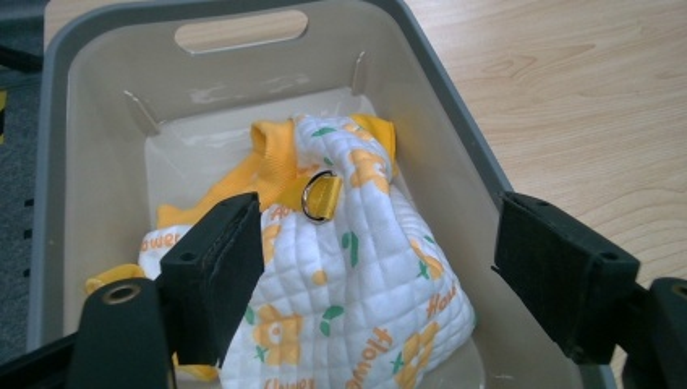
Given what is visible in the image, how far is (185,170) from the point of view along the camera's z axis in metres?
0.247

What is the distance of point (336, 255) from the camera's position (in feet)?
0.505

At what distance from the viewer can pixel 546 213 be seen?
0.084 meters

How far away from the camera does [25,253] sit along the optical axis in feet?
2.590

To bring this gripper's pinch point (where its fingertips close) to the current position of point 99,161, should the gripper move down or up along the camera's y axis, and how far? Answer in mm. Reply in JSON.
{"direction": "up", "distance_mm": 25}

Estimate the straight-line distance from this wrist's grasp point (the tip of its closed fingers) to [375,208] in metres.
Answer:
0.029

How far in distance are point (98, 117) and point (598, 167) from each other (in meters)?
0.354

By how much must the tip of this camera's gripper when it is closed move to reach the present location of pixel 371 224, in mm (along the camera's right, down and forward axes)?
(2, 4, 27)

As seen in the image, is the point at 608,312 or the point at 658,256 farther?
the point at 658,256

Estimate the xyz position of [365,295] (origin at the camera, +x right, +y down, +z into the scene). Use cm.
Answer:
(0.8, 3.9, 13.6)

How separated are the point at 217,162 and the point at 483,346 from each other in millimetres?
208

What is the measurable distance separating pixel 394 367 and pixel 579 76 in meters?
0.326

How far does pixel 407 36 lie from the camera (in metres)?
0.212

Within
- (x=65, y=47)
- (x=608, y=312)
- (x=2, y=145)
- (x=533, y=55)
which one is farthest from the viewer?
(x=2, y=145)

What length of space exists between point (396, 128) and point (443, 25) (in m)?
0.160

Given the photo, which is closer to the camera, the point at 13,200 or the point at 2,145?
the point at 13,200

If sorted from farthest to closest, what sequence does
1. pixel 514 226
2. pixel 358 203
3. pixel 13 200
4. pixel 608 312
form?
pixel 13 200
pixel 358 203
pixel 514 226
pixel 608 312

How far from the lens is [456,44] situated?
33.1cm

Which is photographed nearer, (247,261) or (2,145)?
(247,261)

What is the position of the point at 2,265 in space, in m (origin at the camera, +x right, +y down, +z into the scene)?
(-0.757, 0.156, 0.776)

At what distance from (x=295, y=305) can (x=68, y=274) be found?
0.092 meters

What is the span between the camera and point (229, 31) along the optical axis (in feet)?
0.830

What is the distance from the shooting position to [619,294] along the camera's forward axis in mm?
67

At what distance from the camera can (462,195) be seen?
0.619 feet

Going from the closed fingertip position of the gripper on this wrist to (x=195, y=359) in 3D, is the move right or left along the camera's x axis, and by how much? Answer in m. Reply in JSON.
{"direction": "left", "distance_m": 0.039}

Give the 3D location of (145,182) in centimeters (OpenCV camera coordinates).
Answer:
(-13.4, -0.8, 23.6)

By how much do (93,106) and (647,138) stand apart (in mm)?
412
